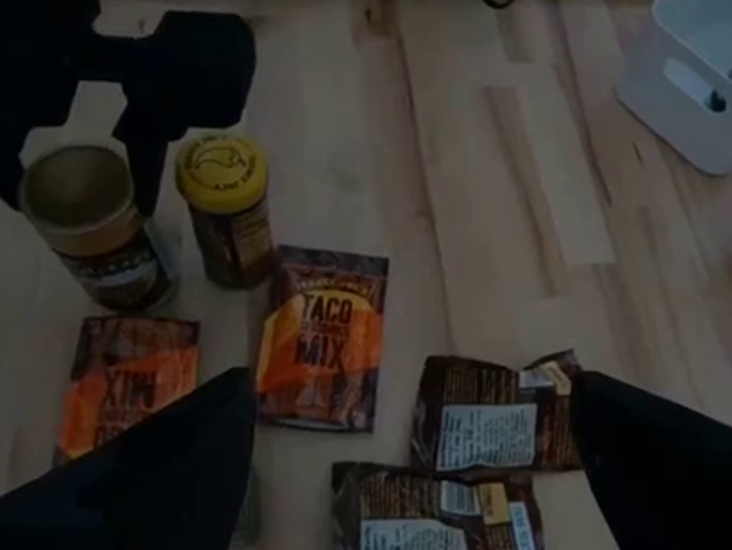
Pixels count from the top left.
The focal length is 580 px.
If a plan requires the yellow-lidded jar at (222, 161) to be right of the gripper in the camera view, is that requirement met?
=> no
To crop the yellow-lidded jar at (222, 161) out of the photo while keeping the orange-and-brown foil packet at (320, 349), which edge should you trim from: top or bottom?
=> top
